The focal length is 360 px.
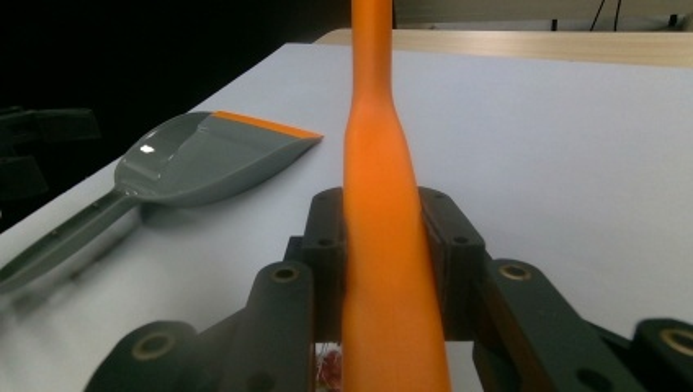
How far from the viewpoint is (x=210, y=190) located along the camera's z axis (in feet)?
0.94

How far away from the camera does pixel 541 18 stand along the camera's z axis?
47.69 inches

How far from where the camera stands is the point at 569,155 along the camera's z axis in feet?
0.76

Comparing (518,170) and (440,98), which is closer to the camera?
(518,170)

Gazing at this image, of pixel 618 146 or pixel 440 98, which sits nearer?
pixel 618 146

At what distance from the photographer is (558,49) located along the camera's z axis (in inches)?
14.18

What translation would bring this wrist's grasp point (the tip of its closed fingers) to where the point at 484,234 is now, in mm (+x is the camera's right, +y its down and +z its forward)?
(72, 16, 95)

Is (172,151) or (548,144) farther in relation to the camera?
(172,151)

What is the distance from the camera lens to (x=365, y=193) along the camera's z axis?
9.0 cm

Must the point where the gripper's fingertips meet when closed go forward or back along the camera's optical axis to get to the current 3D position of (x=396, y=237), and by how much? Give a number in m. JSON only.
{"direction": "back", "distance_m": 0.028}

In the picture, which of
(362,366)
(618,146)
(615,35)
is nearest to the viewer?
(362,366)

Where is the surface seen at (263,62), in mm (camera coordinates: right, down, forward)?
(-120, -193, 517)

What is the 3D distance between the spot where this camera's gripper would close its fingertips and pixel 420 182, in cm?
14.9

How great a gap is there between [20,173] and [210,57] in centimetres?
62.2

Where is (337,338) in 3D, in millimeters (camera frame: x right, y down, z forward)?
(-2, 32, 78)

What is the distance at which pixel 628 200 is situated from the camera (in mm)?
197

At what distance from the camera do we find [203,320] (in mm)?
220

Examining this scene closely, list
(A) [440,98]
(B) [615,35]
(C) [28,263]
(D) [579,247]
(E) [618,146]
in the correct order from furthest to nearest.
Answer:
(B) [615,35] → (A) [440,98] → (C) [28,263] → (E) [618,146] → (D) [579,247]

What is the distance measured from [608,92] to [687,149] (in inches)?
2.90

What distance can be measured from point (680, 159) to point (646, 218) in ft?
0.17

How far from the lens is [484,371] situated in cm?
6.8

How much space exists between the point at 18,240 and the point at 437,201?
0.43 metres

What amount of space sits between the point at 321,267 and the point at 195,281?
0.660ft

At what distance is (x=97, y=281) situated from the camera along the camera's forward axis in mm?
273

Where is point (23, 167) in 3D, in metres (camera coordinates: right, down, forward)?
(-0.179, -0.015, 0.196)

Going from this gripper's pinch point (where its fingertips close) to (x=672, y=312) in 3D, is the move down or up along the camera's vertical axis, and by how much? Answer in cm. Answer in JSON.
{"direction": "down", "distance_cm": 4.4}

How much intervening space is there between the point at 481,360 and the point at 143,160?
364 millimetres
